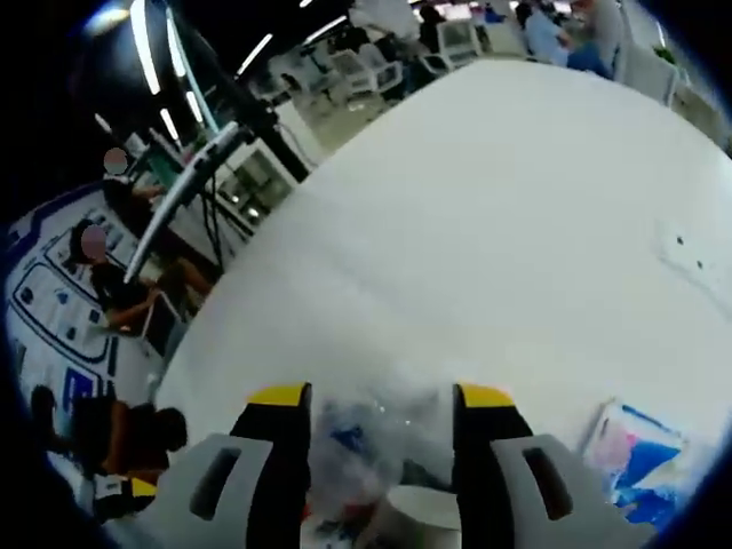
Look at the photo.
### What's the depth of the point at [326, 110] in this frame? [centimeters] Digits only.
333.6

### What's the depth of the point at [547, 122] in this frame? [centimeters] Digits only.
21.6

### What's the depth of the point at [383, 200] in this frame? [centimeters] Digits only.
24.8

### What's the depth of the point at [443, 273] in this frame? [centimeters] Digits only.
17.7

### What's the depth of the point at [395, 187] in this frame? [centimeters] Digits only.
25.3

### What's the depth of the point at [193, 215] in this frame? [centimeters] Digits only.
118.2

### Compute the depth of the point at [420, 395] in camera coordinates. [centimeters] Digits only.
13.9

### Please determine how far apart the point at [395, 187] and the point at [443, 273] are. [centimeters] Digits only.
12.7

